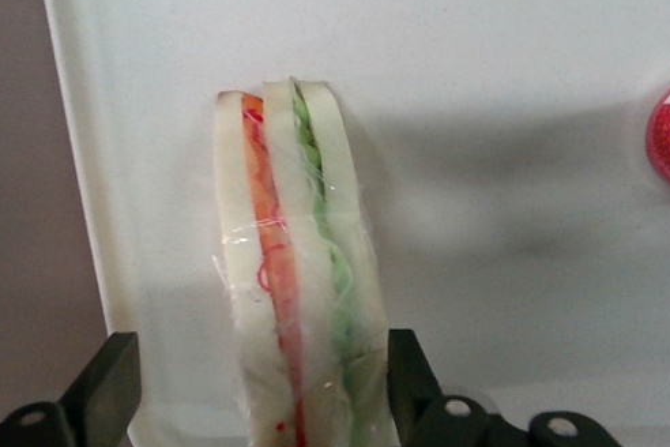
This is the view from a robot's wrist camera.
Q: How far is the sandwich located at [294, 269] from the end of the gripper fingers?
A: 2.3 centimeters
